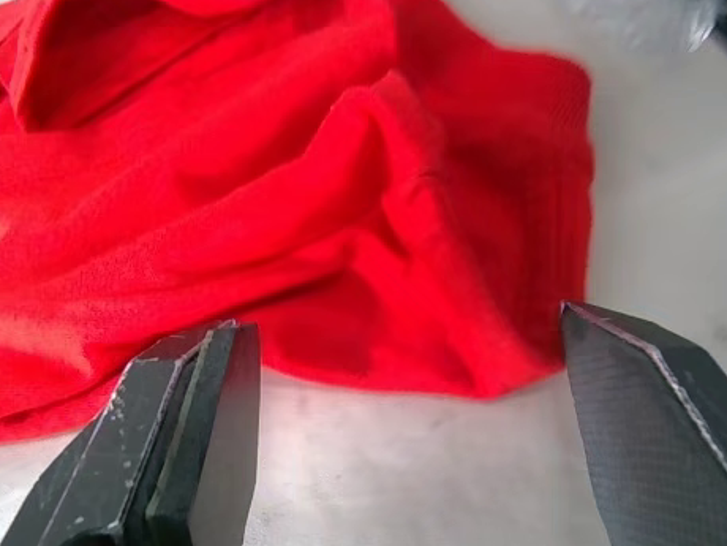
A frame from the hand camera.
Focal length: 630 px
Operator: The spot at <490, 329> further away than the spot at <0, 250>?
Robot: no
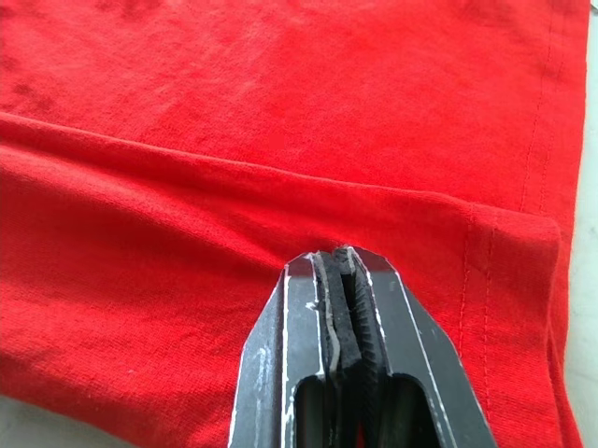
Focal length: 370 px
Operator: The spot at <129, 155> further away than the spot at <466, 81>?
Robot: no
